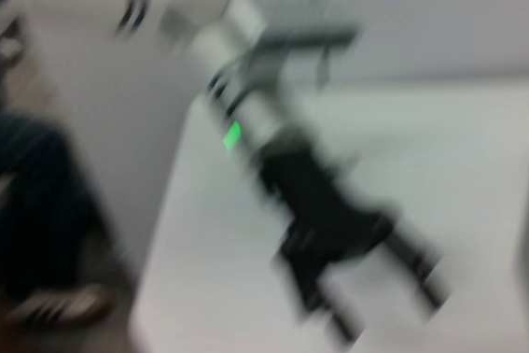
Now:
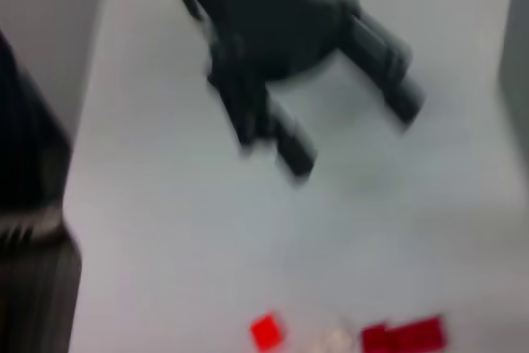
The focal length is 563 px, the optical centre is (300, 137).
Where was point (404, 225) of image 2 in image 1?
out of view
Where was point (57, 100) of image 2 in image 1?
[121, 198]
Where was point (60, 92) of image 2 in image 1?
[126, 192]
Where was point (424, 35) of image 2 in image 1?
[459, 208]
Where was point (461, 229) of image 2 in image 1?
out of view
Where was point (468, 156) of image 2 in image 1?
[489, 327]
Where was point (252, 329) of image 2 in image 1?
out of view
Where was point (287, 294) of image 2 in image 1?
out of view
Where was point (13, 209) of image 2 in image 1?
[50, 286]
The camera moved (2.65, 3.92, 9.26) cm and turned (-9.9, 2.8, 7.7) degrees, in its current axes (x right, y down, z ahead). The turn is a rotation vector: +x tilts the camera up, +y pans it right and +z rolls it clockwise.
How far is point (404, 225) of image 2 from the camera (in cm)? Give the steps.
In image 1: out of view, so can't triangulate
Depth by eye ≈ 37.6 cm
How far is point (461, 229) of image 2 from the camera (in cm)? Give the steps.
In image 1: out of view, so can't triangulate
Depth by eye ≈ 36.9 cm
